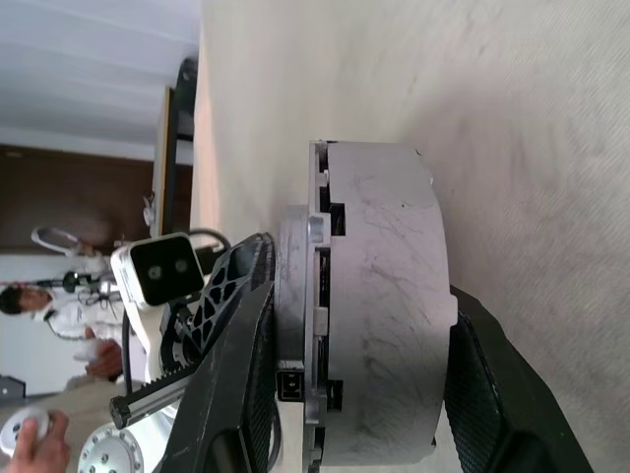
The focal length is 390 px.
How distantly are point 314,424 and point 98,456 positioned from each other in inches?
9.88

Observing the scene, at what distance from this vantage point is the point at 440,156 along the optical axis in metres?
0.134

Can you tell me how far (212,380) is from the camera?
6.6cm

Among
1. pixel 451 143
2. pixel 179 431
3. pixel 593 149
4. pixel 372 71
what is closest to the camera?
pixel 179 431

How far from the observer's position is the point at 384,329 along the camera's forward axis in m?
0.071

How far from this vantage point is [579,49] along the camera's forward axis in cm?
9.3

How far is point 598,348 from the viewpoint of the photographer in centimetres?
8.7

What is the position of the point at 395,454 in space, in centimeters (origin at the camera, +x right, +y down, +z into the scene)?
(1.7, 4.4, 7.8)

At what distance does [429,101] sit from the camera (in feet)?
0.460

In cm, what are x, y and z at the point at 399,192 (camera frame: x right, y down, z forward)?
(1.9, -0.9, 8.4)

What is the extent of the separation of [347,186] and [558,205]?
5.5 centimetres

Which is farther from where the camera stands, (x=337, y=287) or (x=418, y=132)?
(x=418, y=132)

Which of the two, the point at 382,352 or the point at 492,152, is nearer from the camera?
the point at 382,352

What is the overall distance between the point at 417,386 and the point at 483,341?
1.5 centimetres

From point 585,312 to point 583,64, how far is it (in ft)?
0.193

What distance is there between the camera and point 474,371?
67mm

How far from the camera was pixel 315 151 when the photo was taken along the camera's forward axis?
98 millimetres

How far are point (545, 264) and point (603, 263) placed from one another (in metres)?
0.013

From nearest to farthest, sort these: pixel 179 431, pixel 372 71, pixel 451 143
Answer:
pixel 179 431 → pixel 451 143 → pixel 372 71

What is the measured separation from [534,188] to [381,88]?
0.089 meters

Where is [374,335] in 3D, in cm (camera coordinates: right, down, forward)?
(1.2, 1.8, 7.1)

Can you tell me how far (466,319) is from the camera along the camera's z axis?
0.247 feet

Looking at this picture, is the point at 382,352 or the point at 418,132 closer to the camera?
the point at 382,352
